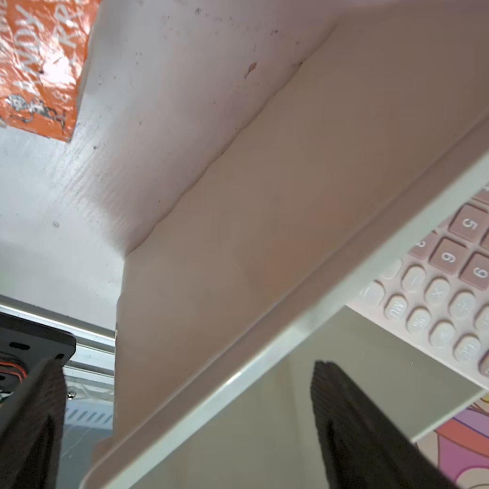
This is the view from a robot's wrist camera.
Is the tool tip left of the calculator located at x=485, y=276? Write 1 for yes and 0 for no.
1

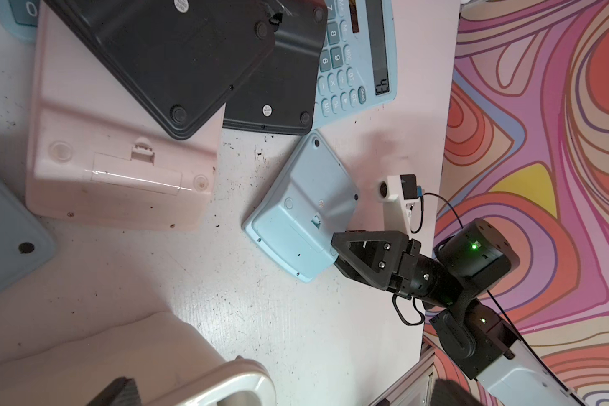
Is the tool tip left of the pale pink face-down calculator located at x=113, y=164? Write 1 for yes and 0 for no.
0

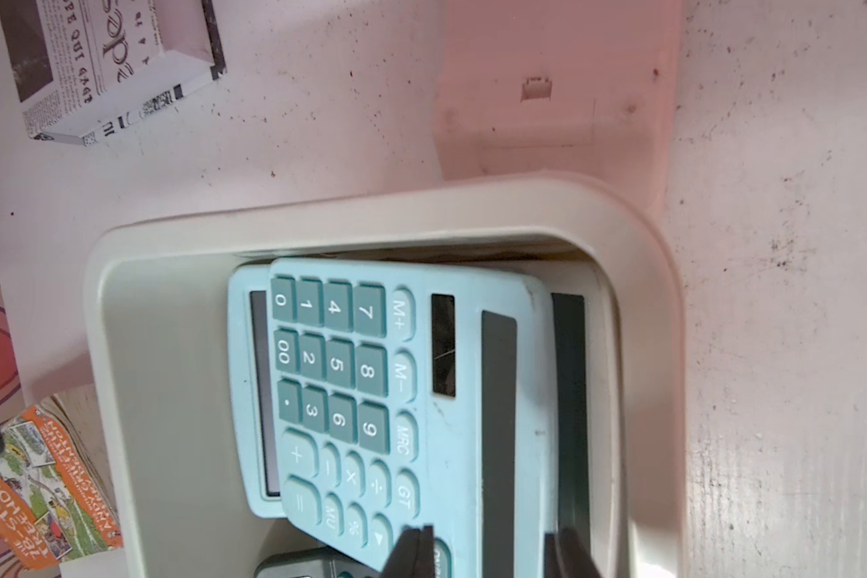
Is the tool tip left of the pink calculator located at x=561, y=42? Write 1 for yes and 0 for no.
1

